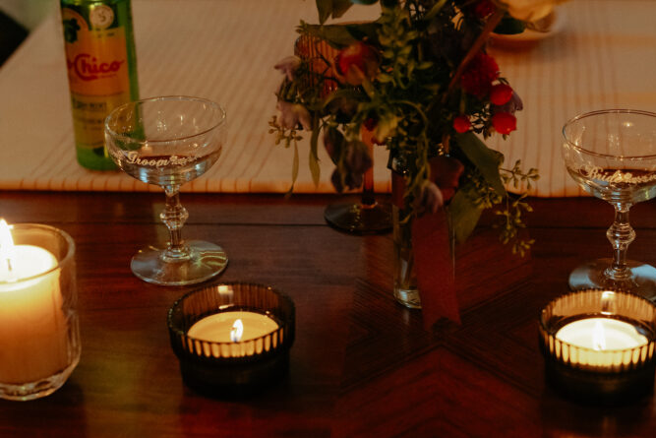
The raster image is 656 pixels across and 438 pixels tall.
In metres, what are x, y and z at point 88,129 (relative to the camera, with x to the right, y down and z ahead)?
(-0.26, -0.10, 1.16)

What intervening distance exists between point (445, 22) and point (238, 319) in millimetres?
288

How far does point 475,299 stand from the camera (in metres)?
0.94

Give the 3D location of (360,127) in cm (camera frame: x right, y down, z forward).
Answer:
(2, -7, 79)

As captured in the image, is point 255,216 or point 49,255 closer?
point 49,255

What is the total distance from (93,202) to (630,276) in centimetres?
57

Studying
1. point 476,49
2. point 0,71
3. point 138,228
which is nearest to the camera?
point 476,49

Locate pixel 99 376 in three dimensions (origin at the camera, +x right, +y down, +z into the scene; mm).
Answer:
(-181, 125, 855)

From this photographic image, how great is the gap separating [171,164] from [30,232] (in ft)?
0.53

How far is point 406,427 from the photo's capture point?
0.78 m

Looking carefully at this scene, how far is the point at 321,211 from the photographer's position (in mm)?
1117

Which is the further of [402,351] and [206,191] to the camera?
[206,191]

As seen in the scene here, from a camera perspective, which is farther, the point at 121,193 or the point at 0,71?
the point at 0,71

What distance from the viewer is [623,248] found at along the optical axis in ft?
3.12

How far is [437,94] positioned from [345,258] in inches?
10.7

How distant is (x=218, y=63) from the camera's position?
1.49 m

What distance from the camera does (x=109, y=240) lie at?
1.07 meters

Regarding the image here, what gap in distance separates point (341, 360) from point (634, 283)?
0.95 ft

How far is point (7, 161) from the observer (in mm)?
1229

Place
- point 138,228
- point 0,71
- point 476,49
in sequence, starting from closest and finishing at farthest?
point 476,49 < point 138,228 < point 0,71

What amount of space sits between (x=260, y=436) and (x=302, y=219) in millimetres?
364

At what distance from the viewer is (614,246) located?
3.19 feet

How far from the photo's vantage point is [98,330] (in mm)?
919
